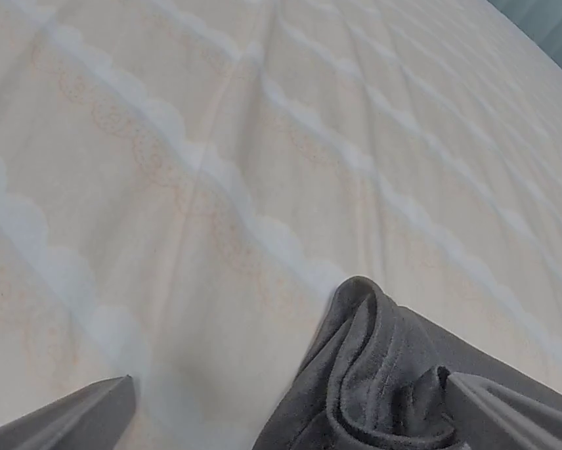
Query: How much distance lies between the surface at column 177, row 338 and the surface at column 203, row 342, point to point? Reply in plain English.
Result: The distance from the surface at column 177, row 338 to the surface at column 203, row 342 is 0.9 cm.
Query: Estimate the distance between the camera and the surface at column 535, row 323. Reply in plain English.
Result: In camera coordinates, the surface at column 535, row 323 has a depth of 18.3 cm.
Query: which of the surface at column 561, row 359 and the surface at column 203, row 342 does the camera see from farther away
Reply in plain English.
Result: Comparing the surface at column 203, row 342 and the surface at column 561, row 359, the more distant object is the surface at column 561, row 359.
